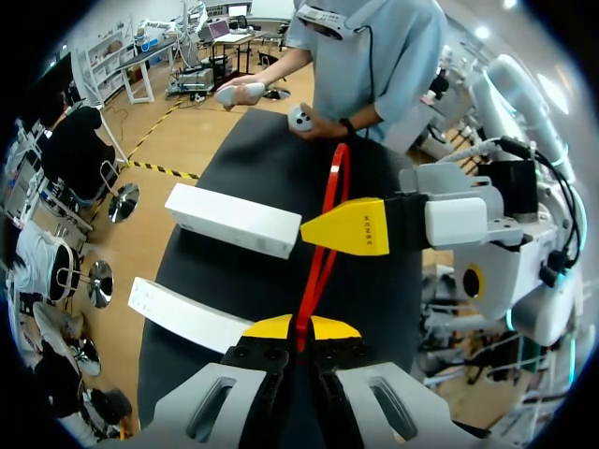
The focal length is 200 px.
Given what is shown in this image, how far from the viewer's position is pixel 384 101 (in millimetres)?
448

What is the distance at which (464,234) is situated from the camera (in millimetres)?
68

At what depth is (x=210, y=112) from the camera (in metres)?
1.695

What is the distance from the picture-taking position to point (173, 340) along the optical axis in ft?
1.055

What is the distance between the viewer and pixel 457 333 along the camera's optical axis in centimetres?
93.3

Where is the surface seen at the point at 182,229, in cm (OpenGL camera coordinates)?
(-29.8, 0.4, -42.6)

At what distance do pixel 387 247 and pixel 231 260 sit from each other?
39.7cm

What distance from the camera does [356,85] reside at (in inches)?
17.90

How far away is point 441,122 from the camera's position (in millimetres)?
1759

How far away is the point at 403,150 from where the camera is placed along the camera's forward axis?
165.5cm

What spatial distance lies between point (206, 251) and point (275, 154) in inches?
13.60

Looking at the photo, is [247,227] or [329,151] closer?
[247,227]

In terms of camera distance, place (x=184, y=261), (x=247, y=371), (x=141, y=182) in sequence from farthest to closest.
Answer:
1. (x=141, y=182)
2. (x=184, y=261)
3. (x=247, y=371)

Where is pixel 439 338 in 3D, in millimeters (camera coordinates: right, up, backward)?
(871, -688, -917)

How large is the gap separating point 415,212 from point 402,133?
6.025ft

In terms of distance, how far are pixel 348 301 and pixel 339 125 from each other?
0.439 m

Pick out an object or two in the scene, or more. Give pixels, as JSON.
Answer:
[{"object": "long red tape", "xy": [317, 273]}]

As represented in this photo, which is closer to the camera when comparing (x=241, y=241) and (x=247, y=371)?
(x=247, y=371)
